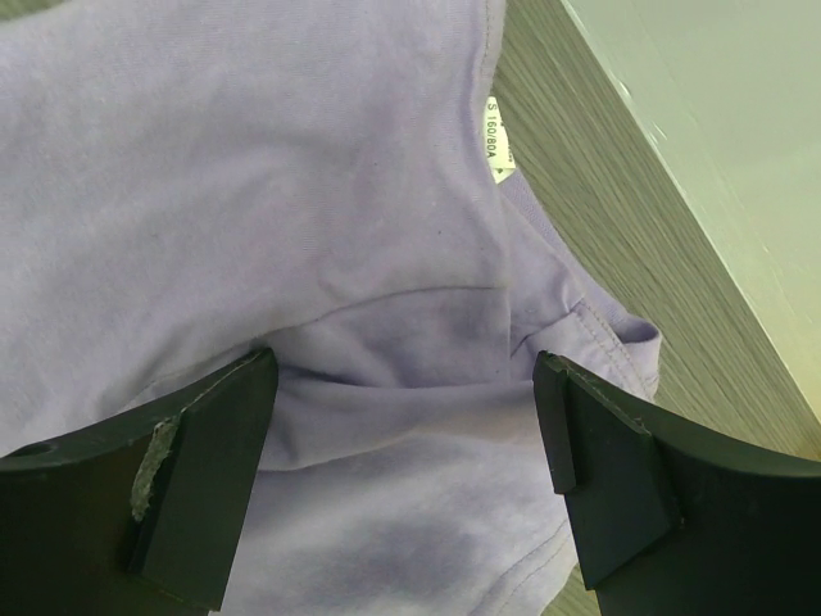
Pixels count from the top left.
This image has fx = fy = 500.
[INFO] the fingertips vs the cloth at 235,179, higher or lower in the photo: lower
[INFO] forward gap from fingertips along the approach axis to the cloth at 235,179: 3.7 cm
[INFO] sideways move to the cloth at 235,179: left by 4.8 cm
